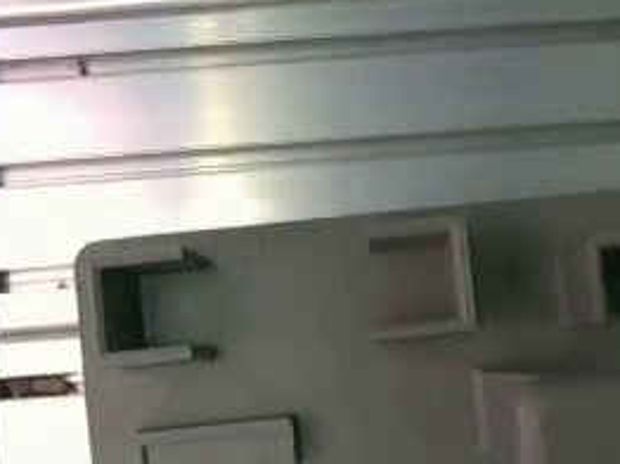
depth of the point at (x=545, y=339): 338 millimetres
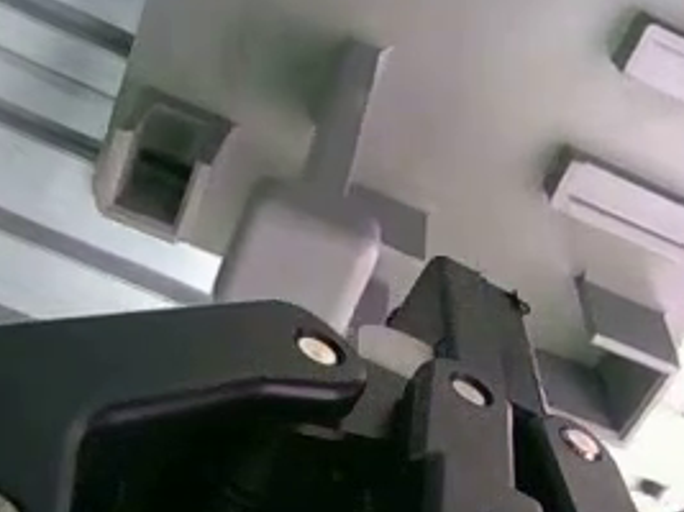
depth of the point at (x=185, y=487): 108 millimetres
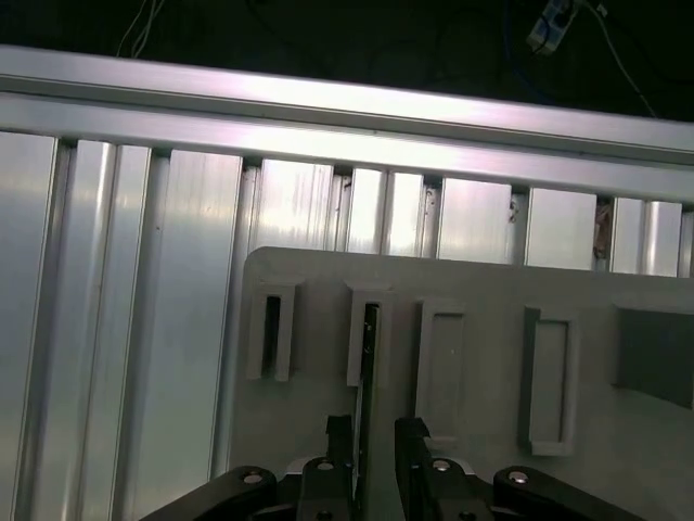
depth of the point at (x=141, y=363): 184 millimetres
